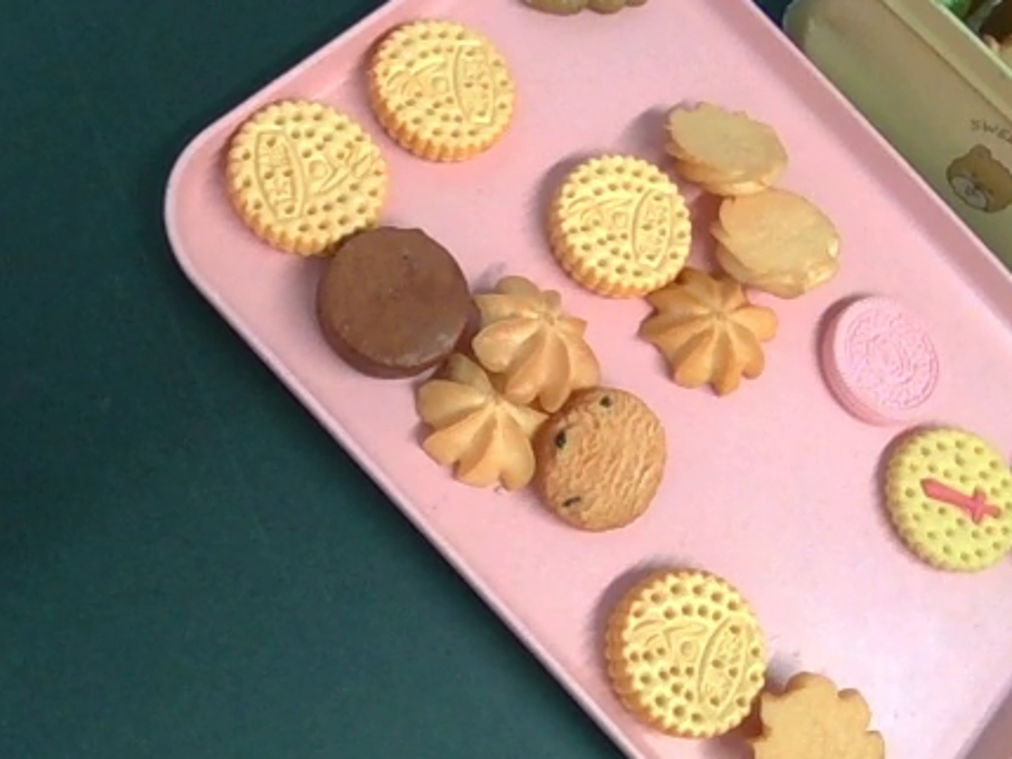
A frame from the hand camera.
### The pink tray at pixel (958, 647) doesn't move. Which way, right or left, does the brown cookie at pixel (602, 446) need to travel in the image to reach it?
right

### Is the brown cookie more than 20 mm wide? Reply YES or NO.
YES

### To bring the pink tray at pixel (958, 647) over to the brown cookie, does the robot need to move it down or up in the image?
up

